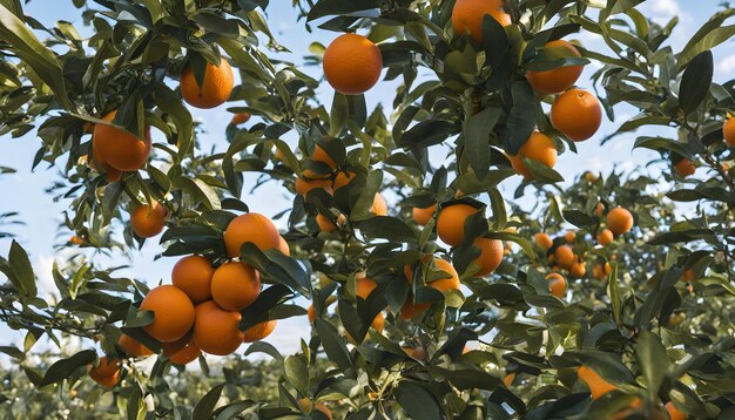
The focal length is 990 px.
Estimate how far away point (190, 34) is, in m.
1.230
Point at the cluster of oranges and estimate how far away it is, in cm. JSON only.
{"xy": [202, 302], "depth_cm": 126.1}
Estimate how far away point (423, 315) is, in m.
1.283
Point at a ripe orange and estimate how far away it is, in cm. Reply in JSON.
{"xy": [120, 147], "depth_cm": 124.4}
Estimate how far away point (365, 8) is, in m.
1.155
